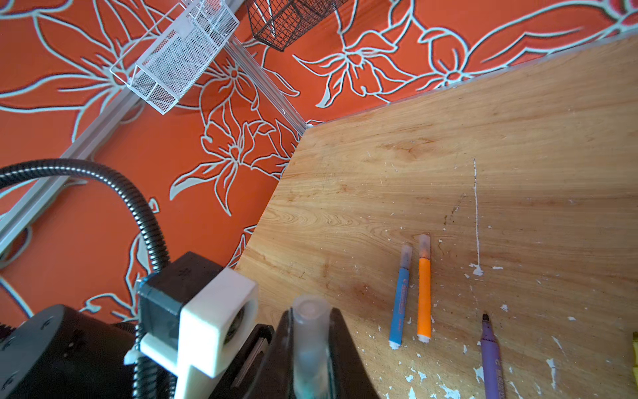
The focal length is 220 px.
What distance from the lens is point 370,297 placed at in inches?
14.04

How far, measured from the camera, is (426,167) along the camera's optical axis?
1.359 feet

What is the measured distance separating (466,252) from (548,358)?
0.384 ft

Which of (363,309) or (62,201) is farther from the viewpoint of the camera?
(62,201)

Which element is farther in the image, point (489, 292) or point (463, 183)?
point (463, 183)

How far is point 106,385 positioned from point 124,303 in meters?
0.508

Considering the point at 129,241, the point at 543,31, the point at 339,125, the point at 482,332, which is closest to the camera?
the point at 482,332

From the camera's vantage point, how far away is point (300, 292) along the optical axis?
1.468 ft

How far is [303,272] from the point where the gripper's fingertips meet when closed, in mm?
393

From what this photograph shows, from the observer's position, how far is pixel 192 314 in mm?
92

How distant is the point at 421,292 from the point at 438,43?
45.4 centimetres

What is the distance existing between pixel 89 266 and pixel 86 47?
1.432ft

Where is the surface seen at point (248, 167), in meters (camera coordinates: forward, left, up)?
(0.725, 0.206, 0.079)

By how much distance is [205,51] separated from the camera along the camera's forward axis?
20.49 inches

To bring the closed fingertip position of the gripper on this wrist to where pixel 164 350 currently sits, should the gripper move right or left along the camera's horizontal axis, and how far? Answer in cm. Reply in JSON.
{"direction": "left", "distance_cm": 6.8}

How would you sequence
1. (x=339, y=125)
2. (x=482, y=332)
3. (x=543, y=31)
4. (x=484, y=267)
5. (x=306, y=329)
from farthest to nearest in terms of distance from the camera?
1. (x=339, y=125)
2. (x=543, y=31)
3. (x=484, y=267)
4. (x=482, y=332)
5. (x=306, y=329)

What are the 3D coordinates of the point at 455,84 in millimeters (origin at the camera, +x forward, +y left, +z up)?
(492, -318, 224)

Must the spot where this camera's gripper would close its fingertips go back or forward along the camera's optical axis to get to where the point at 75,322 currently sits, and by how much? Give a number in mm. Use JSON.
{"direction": "forward", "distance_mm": 44}

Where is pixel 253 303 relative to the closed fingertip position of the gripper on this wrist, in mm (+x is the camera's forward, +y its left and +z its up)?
(20, 29, -2)

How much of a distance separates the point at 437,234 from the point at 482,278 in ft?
0.254

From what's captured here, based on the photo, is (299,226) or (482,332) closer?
(482,332)

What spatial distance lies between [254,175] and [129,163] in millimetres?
323

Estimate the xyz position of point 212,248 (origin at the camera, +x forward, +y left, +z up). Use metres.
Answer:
(0.650, 0.289, -0.151)

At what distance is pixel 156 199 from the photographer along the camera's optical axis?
21.94 inches

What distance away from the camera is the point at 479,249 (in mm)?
296

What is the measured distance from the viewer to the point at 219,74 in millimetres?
661

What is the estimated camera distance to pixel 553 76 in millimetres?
352
